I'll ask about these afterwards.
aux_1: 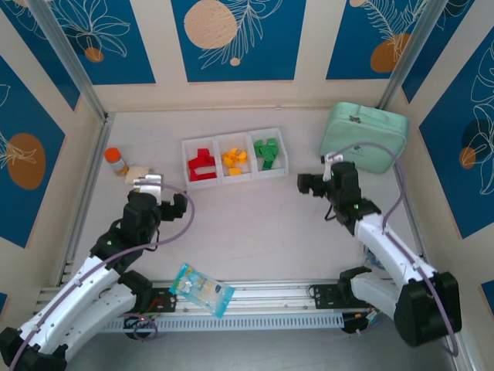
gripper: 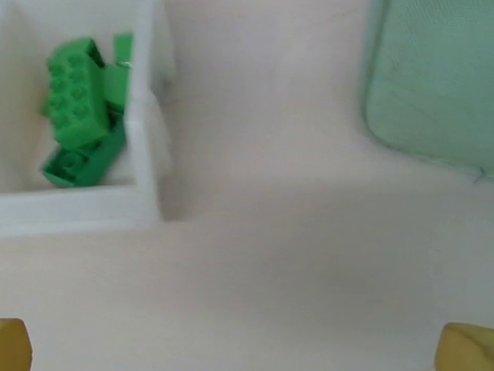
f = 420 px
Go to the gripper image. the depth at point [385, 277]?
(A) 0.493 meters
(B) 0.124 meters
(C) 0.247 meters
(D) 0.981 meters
C

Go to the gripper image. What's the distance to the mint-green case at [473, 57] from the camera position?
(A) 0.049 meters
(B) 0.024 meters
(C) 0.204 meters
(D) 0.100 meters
C

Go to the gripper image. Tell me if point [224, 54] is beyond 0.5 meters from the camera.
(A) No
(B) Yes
A

